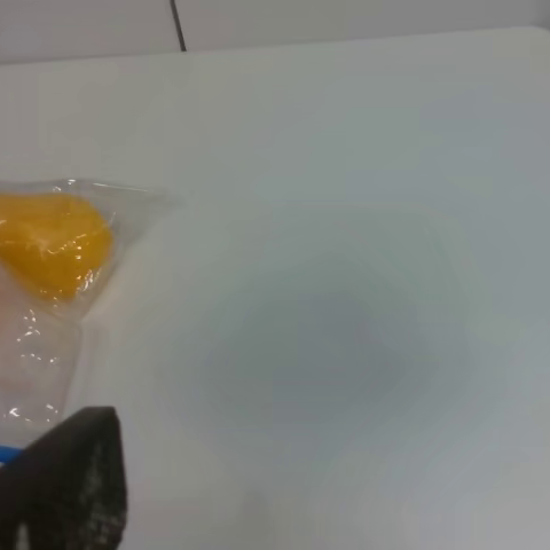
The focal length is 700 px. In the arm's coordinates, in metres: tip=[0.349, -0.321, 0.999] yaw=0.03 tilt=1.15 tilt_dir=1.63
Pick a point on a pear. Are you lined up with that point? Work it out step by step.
Pear: pixel (42, 241)
Where the gripper would land if lowered straight down: below the picture
Error right in the picture: about -0.214 m
Error up in the picture: about 0.287 m
Picture right, in the arm's axes = (cos(yaw), sin(yaw)) = (cos(0.03), sin(0.03)) = (1.000, 0.030)
Picture up, in the arm's axes = (-sin(yaw), cos(yaw)) = (-0.030, 1.000)
Move = error right * picture right + error up * picture up = -0.214 * (1.000, 0.030) + 0.287 * (-0.030, 1.000) = (-0.223, 0.281) m
Target = tip + move = (0.349, -0.321) + (-0.223, 0.281) = (0.126, -0.040) m
Distance to move = sqrt((-0.223)^2 + 0.281^2) = 0.359 m
Lined up (within 0.02 m)? 0.359 >= 0.02, so no
